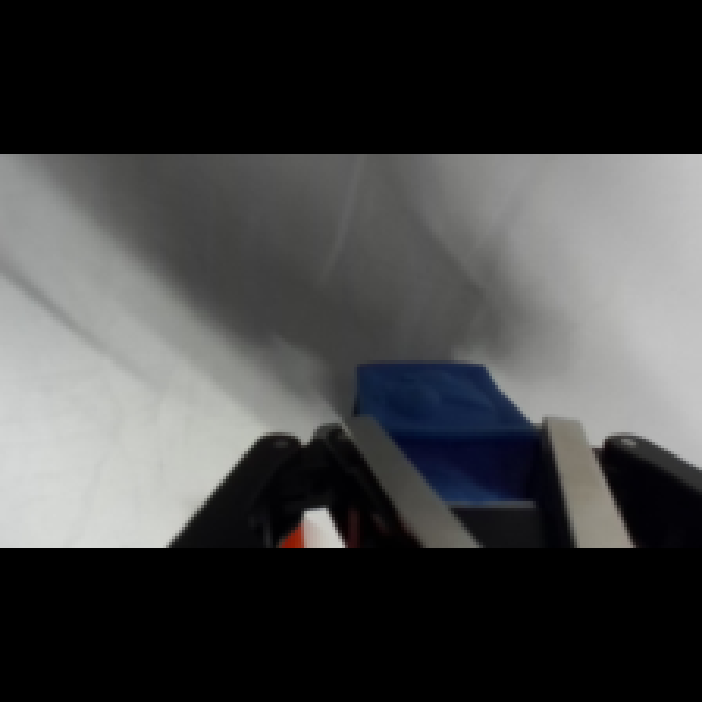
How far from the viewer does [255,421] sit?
0.194 metres

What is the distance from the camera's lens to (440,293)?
0.172m

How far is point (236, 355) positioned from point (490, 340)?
0.121m

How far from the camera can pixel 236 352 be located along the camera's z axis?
18.1cm

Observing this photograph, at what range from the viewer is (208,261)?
0.167 metres

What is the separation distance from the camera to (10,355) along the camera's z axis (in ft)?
0.596

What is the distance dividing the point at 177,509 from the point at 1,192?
0.170 meters

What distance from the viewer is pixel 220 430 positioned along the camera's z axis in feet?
0.642

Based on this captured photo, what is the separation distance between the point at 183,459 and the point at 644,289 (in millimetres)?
239

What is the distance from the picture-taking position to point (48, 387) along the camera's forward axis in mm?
187

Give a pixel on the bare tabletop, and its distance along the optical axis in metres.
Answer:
(142,377), 0.185 metres

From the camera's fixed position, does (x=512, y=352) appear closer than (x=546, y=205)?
No

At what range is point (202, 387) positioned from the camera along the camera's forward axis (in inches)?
7.38

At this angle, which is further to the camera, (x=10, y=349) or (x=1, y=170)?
(x=10, y=349)

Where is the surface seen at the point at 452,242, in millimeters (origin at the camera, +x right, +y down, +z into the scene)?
(44, -49, 164)

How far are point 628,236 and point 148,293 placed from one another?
0.213 m

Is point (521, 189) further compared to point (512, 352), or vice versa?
point (512, 352)

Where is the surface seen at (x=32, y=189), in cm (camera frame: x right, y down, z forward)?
(-13.2, -6.9, 15.7)
